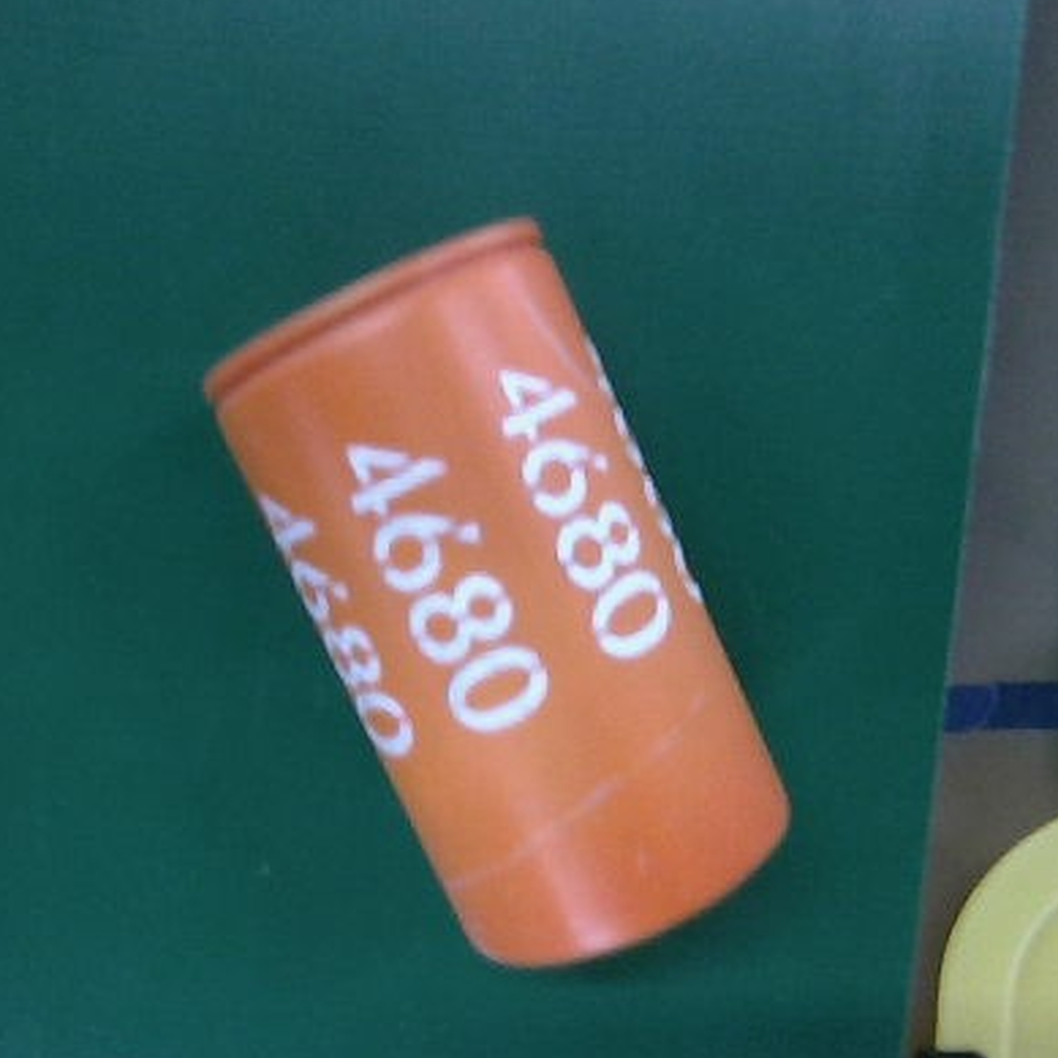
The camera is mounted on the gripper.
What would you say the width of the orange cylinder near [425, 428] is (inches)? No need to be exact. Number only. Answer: 2
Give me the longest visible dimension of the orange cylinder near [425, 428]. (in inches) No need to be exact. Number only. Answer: 3
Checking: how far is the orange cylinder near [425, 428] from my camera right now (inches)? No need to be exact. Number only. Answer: 6
